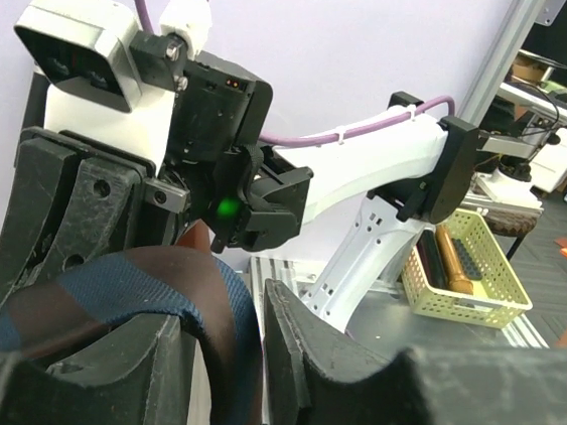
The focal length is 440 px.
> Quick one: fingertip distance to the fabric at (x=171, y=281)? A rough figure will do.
approx. 4 centimeters
